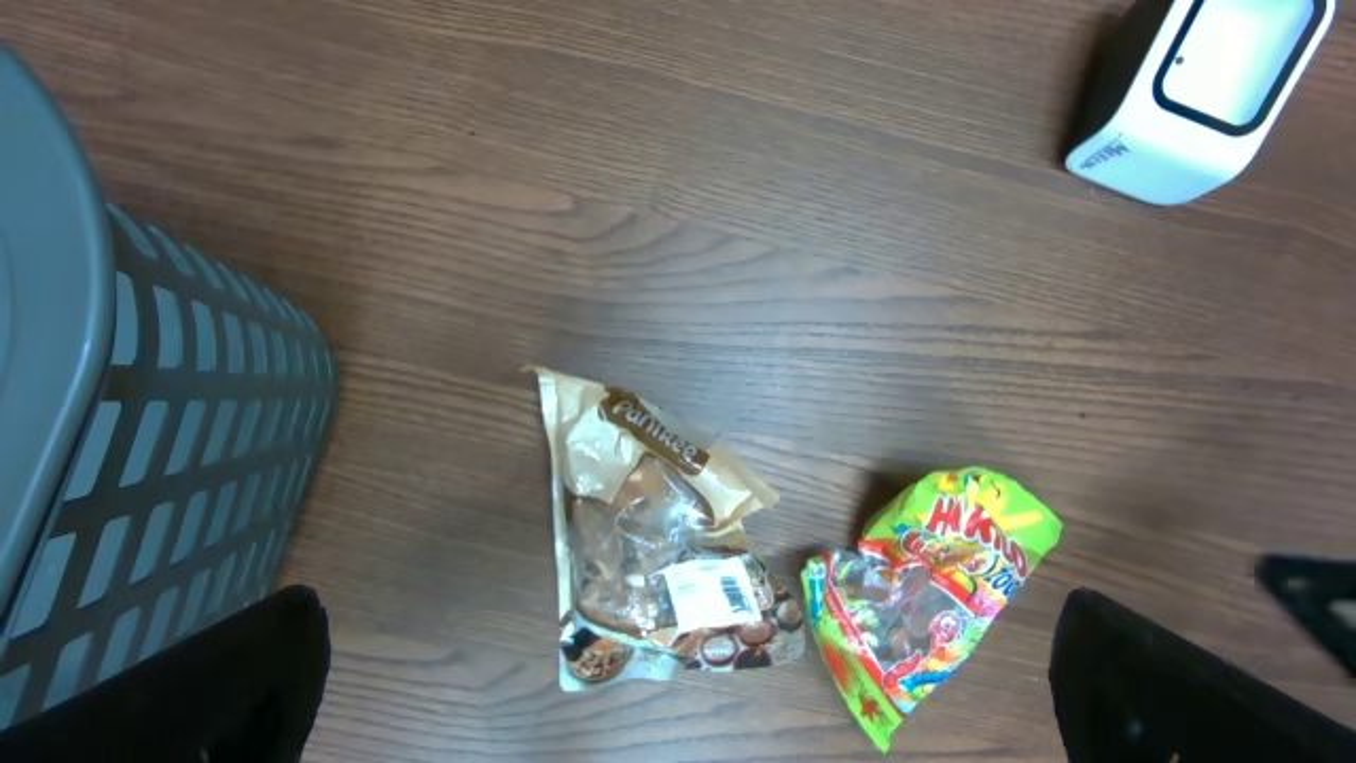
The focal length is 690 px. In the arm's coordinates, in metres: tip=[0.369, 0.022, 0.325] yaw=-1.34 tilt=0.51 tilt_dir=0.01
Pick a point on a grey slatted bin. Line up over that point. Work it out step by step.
Grey slatted bin: pixel (166, 367)
Going straight down, the gripper lands at: (615, 461)
Offset right in the picture ≈ -0.143 m
Offset up in the picture ≈ 0.042 m
Picture right, in the arm's axes = (cos(yaw), sin(yaw)) = (cos(-1.34), sin(-1.34)) = (0.229, -0.973)
Picture up, in the arm's axes = (-sin(yaw), cos(yaw)) = (0.973, 0.229)
Move = offset right × picture right + offset up × picture up = -0.143 × (0.229, -0.973) + 0.042 × (0.973, 0.229) = (0.008, 0.149) m
New position = tip + move = (0.369, 0.022) + (0.008, 0.149) = (0.377, 0.171) m
Distance to move = √(0.008² + 0.149²) = 0.149 m
Lined up before moving (within 0.02 m)? 0.149 ≥ 0.02, so no
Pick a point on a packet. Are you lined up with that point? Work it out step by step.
Packet: pixel (905, 596)
Going straight down, the gripper lands at: (615, 461)
Offset right in the picture ≈ 0.169 m
Offset up in the picture ≈ -0.078 m
Picture right, in the arm's axes = (cos(yaw), sin(yaw)) = (cos(-1.34), sin(-1.34)) = (0.229, -0.973)
Picture up, in the arm's axes = (-sin(yaw), cos(yaw)) = (0.973, 0.229)
Move = offset right × picture right + offset up × picture up = 0.169 × (0.229, -0.973) + (-0.078) × (0.973, 0.229) = (-0.037, -0.182) m
New position = tip + move = (0.369, 0.022) + (-0.037, -0.182) = (0.332, -0.160) m
Distance to move = √((-0.037)² + (-0.182)²) = 0.186 m
Lined up (within 0.02 m)? 0.186 ≥ 0.02, so no
